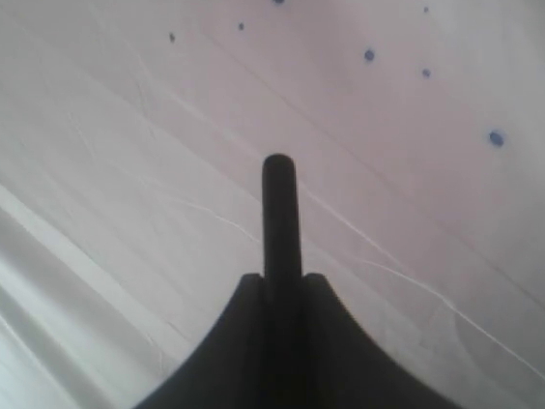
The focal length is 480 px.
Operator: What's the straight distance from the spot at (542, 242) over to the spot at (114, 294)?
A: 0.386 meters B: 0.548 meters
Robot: B
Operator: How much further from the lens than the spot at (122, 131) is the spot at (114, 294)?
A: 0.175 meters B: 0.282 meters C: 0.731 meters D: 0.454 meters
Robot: A
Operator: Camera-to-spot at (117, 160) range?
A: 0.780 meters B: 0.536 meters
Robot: B
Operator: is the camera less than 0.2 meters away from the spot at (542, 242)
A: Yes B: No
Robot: B
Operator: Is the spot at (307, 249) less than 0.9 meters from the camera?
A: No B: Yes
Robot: B
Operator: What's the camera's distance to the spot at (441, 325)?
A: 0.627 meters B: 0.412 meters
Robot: B
